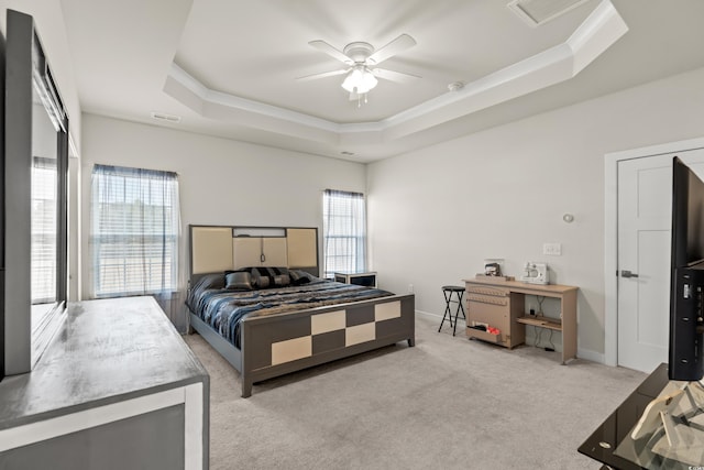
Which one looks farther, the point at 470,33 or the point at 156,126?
the point at 156,126

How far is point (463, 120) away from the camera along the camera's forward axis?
169 inches

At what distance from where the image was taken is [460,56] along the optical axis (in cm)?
332

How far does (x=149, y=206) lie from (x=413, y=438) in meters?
4.05

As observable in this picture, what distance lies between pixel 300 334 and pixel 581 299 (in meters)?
2.99

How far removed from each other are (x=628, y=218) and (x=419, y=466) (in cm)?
310

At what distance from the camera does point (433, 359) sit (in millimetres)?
3668

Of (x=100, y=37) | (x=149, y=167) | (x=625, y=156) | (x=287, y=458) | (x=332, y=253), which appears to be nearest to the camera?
(x=287, y=458)

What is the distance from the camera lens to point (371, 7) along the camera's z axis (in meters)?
2.65

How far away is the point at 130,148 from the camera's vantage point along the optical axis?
14.3 ft

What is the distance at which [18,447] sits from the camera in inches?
29.8

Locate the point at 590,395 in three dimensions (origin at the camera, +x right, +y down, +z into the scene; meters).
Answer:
(1.94, 1.31, 2.85)

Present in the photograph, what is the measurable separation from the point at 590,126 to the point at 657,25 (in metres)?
1.38

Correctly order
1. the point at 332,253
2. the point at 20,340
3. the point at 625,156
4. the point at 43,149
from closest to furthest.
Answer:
the point at 20,340 < the point at 43,149 < the point at 625,156 < the point at 332,253

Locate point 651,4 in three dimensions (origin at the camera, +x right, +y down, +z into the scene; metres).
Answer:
(1.86, -1.43, 2.17)

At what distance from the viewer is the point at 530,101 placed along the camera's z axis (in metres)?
3.71

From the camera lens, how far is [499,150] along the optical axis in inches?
178

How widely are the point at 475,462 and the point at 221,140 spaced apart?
4786 mm

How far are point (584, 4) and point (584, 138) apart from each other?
5.05ft

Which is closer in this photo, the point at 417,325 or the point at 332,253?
the point at 417,325

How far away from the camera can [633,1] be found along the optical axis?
7.06ft

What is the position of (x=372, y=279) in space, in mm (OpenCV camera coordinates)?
(366, 790, 6281)

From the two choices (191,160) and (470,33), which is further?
(191,160)
